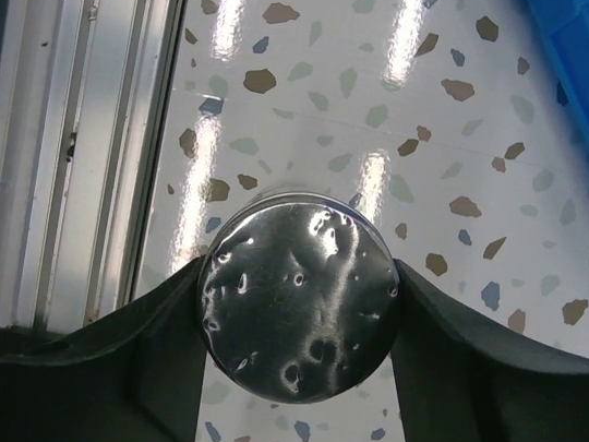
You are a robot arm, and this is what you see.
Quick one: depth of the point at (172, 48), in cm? 25.0cm.
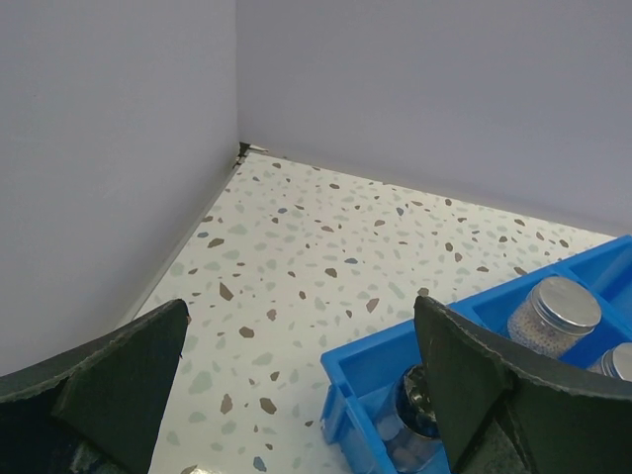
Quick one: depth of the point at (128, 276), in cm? 49.3cm.
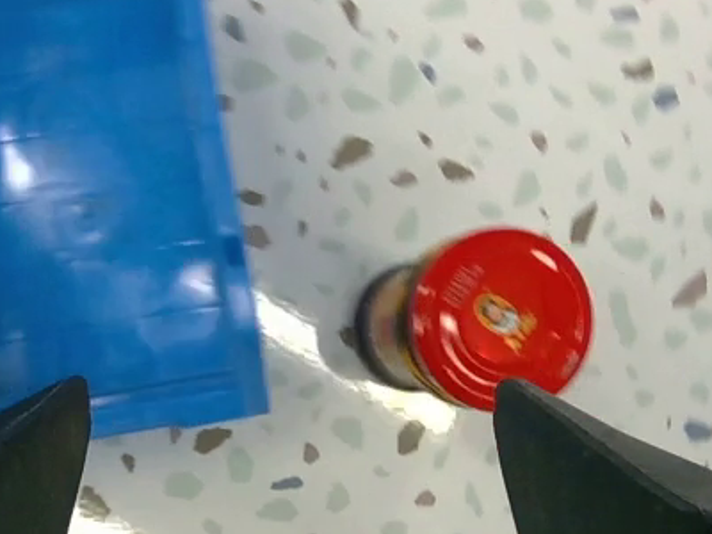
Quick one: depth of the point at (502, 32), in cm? 41.0cm.
